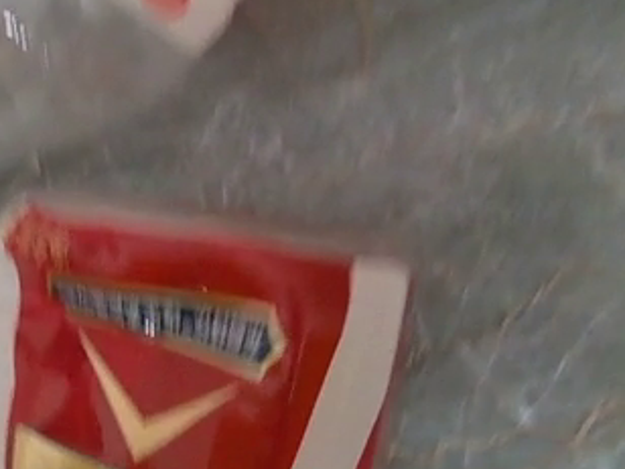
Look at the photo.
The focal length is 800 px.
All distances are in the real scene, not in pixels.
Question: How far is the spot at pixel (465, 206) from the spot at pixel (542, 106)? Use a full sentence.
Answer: Between the spot at pixel (465, 206) and the spot at pixel (542, 106), the distance is 2.3 centimetres.

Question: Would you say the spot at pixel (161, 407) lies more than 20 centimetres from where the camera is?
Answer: no

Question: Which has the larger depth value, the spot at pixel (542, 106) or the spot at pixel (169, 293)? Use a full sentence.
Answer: Ranking the spot at pixel (542, 106) and the spot at pixel (169, 293) by depth, the farther comes out as the spot at pixel (542, 106).

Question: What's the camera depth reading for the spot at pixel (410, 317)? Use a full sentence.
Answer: In this image, the depth of the spot at pixel (410, 317) is roughly 16.1 centimetres.

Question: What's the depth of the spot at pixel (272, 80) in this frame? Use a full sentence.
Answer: The photo places the spot at pixel (272, 80) at a depth of 16.8 centimetres.

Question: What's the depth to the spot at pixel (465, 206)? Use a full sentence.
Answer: In this image, the depth of the spot at pixel (465, 206) is roughly 15.9 centimetres.

